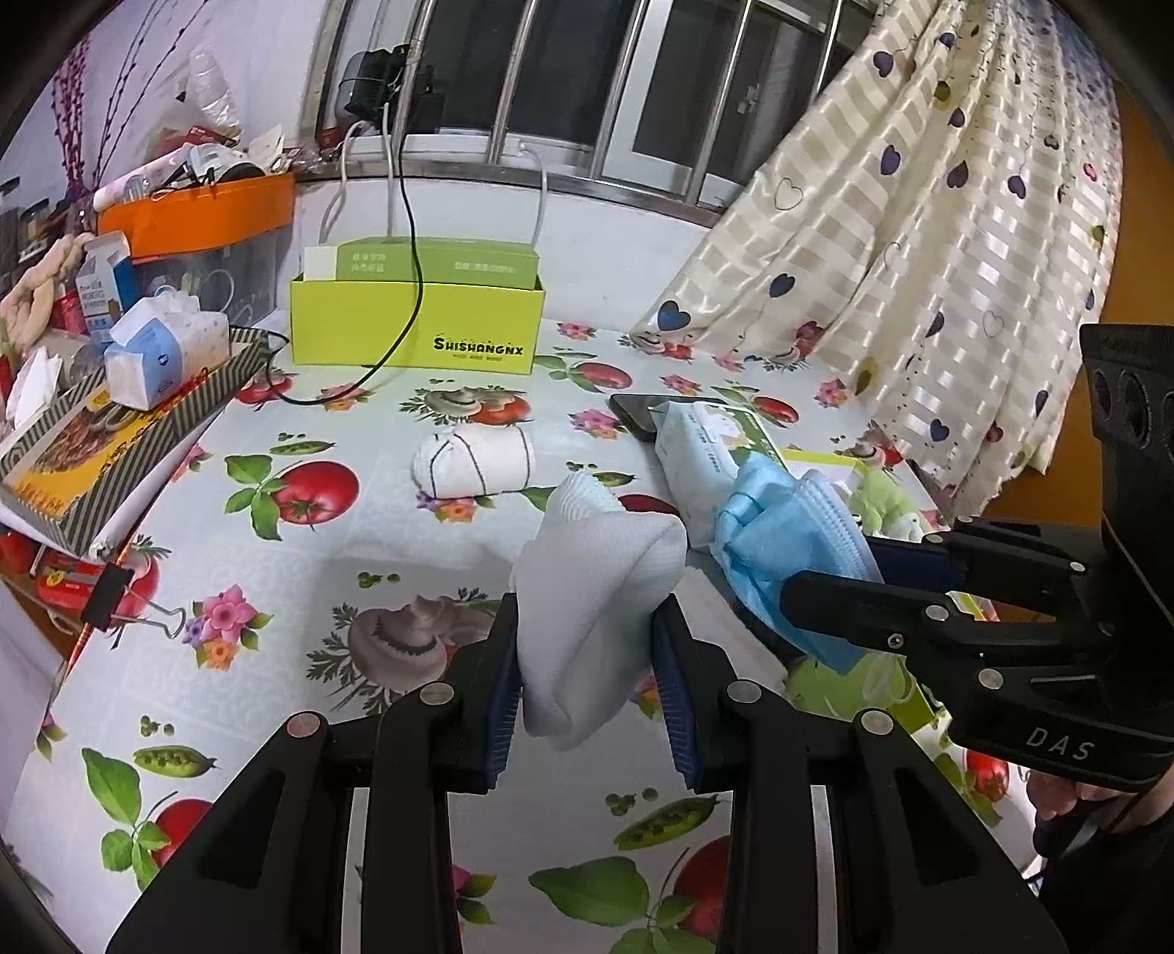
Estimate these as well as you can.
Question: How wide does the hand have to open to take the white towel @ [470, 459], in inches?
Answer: Around 1.9 in across.

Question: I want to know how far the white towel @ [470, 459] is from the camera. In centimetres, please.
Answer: 28.5 cm or so.

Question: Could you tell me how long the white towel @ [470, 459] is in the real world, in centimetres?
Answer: My estimate is 8.4 cm.

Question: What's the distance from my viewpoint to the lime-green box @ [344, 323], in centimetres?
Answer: Depth: 39.7 cm.

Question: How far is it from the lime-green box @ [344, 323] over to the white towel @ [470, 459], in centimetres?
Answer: About 25.8 cm, straight-line.

